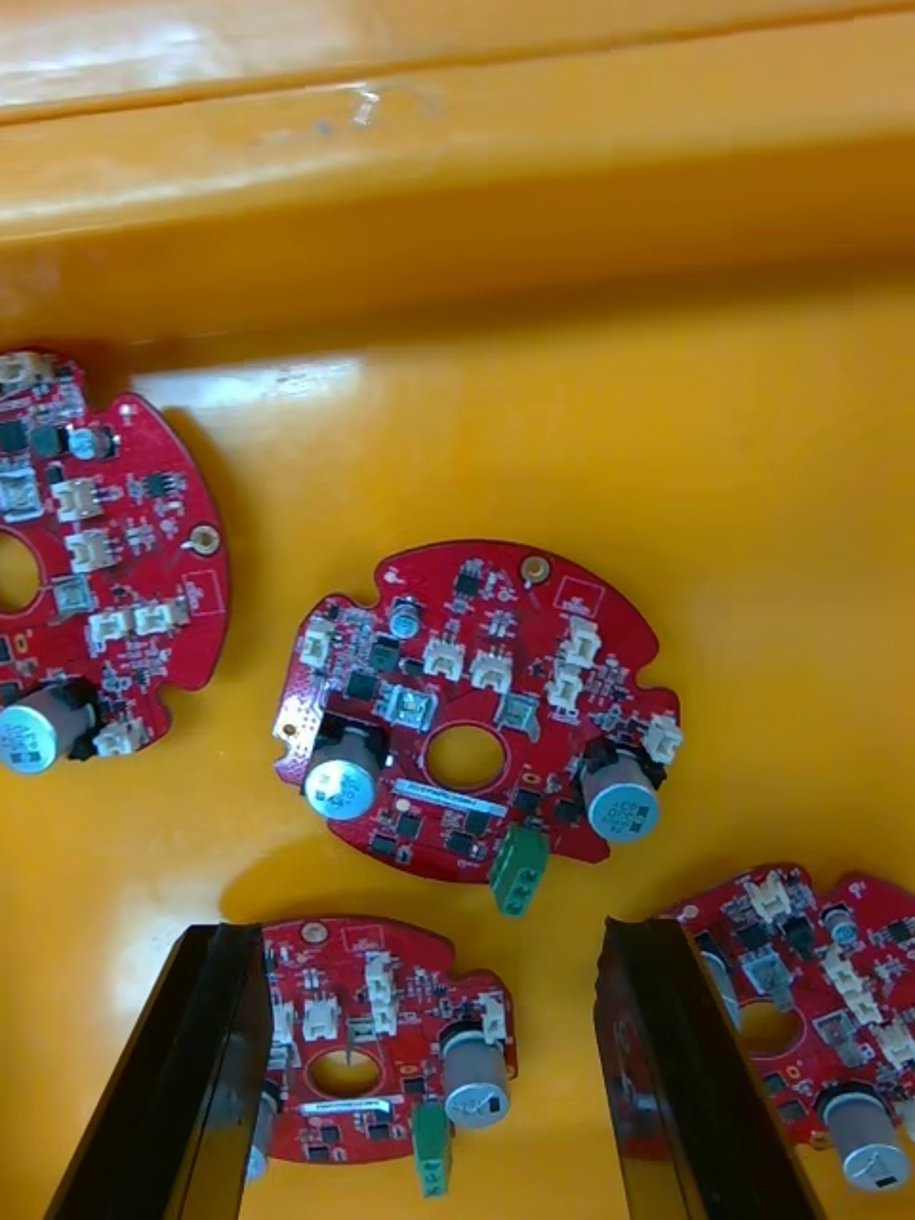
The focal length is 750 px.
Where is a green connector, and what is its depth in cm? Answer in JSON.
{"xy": [519, 866], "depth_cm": 17.6}
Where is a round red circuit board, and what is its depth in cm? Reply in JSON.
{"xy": [496, 637], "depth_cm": 16.8}
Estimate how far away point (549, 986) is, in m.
0.201
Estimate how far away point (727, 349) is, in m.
0.168
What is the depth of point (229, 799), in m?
0.188
